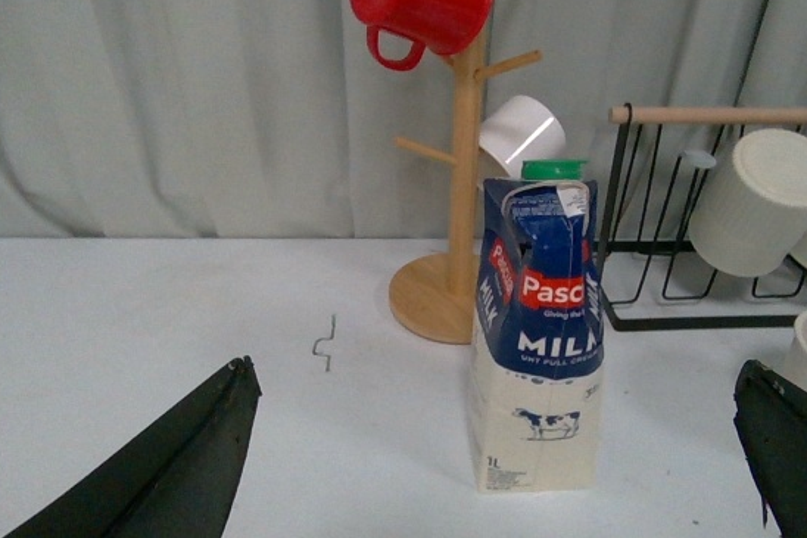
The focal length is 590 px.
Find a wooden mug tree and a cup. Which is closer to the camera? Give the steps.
Wooden mug tree: at (433, 289), depth: about 53.2 cm
Cup: at (766, 190), depth: about 41.5 cm
Depths: 41.5 < 53.2
Answer: cup
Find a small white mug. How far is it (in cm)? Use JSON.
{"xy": [522, 131], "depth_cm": 47.1}
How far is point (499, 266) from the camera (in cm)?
32.1
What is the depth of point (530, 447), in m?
0.333
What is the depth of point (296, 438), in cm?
40.2
